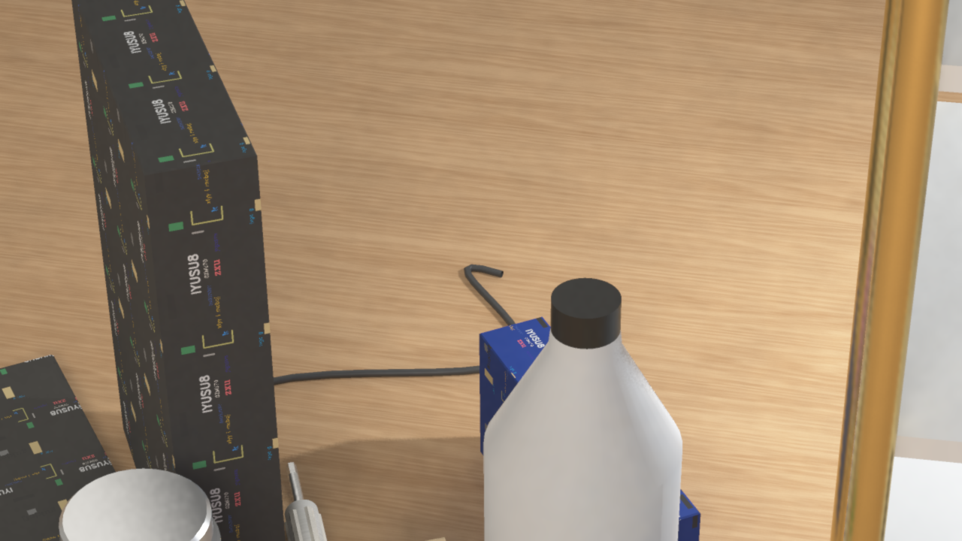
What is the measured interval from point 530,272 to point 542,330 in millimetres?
208

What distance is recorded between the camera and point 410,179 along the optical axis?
1.642 metres

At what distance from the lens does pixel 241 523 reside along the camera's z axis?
3.982ft

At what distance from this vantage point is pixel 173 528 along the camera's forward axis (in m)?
1.116

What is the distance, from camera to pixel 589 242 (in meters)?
1.576

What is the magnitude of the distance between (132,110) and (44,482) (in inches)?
12.44

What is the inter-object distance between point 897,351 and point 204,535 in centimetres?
40.4

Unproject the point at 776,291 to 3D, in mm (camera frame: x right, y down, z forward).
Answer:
(194, 14, 1527)

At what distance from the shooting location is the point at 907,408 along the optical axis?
88.9cm

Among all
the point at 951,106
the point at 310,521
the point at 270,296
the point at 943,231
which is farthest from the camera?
the point at 270,296

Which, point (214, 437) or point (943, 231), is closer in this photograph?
point (943, 231)

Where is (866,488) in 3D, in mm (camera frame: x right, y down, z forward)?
(146, 83, 883)

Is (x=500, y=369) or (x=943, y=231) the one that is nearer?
(x=943, y=231)

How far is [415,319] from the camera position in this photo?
1.503 meters

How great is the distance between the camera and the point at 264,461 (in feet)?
3.925

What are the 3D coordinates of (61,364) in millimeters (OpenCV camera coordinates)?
(-265, 59, 1466)

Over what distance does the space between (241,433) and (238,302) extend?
0.266 feet

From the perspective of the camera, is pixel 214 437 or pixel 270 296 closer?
pixel 214 437

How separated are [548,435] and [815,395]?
47.6cm

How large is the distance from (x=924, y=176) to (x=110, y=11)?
54.3cm

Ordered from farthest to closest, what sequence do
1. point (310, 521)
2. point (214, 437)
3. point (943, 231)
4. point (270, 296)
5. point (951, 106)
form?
1. point (270, 296)
2. point (310, 521)
3. point (214, 437)
4. point (951, 106)
5. point (943, 231)

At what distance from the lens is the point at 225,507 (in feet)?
3.952

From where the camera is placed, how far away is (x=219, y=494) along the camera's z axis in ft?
3.933
